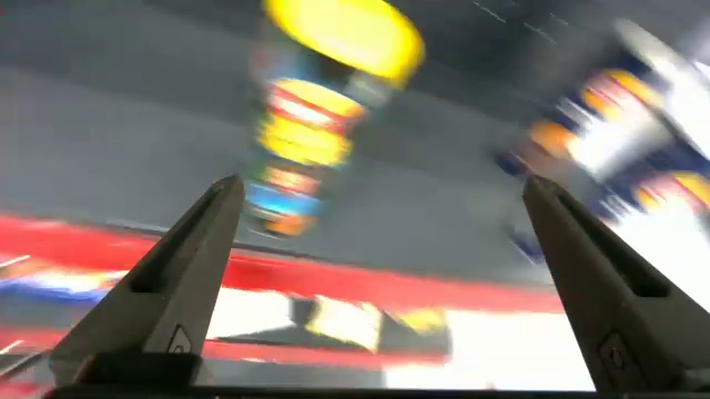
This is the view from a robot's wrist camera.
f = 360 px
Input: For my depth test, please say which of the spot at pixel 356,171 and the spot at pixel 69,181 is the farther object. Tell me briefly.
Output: The spot at pixel 356,171 is farther.
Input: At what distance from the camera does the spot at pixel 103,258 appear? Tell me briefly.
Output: The spot at pixel 103,258 sits about 29 cm away.
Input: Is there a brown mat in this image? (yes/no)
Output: no
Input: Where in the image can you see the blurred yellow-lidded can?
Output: 322,122
